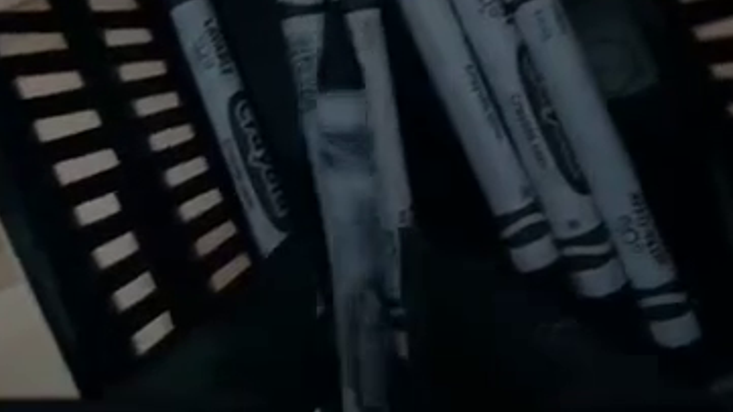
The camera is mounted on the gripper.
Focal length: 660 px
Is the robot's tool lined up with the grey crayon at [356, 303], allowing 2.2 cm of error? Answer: yes
